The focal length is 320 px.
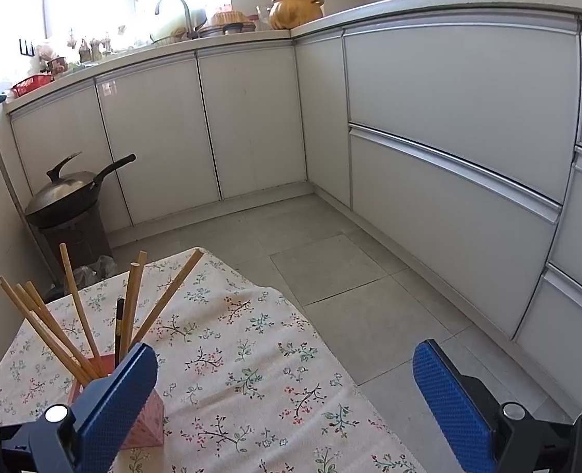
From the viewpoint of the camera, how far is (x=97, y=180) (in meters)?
0.87

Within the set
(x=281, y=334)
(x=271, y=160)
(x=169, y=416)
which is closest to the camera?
(x=169, y=416)

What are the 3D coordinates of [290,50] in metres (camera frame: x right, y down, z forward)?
(0.001, -0.769, 1.161)

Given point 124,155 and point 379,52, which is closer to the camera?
point 379,52

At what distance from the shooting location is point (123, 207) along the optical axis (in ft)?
3.91

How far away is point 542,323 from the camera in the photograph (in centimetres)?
46.5

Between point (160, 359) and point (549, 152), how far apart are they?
0.70 meters

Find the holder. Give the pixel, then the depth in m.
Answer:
(149,425), 0.278 m

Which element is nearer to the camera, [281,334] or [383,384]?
[281,334]

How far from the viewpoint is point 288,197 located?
1.48 m

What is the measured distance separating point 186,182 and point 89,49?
103.0cm

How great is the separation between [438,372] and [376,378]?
622 mm

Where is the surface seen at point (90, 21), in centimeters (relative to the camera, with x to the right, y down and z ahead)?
(-108.2, -120.5, 118.9)

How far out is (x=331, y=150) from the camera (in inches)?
45.62

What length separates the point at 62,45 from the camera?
1.17 meters

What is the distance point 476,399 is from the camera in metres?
0.07

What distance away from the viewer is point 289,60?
1177 millimetres

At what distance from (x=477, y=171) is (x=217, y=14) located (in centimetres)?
127.9
